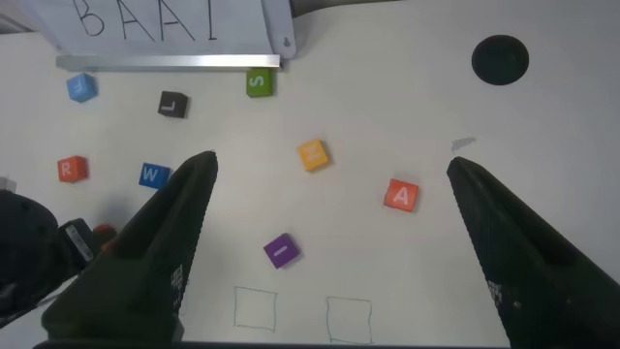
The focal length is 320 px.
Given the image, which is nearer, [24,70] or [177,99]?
[177,99]

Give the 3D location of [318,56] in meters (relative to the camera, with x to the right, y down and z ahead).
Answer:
(0.013, -0.150, 0.389)

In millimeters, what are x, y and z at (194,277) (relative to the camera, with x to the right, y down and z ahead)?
(-141, 123, 388)

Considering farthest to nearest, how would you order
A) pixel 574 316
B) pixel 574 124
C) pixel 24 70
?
pixel 24 70, pixel 574 124, pixel 574 316

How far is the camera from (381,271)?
350 millimetres

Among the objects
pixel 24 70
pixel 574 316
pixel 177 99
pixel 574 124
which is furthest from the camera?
pixel 24 70

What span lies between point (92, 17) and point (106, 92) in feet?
0.32

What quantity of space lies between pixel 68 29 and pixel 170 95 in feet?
0.52

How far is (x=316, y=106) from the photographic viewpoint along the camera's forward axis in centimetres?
38.3

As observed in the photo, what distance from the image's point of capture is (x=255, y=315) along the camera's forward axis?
1.213 ft

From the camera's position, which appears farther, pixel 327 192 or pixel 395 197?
pixel 327 192

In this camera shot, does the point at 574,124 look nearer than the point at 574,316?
No

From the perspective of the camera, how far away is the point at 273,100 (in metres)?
0.39

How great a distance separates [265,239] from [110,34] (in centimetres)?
32.6

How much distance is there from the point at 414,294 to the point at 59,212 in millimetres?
478

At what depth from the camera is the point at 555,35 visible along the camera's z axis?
343 millimetres

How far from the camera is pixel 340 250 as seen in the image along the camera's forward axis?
1.182ft

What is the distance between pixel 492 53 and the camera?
35.2cm

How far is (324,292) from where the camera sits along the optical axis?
35.9cm

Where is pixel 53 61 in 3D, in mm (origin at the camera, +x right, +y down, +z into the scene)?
(-379, -174, 464)

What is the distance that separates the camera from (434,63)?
36.3 centimetres

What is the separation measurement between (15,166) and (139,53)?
257mm

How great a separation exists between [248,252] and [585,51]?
0.44 m
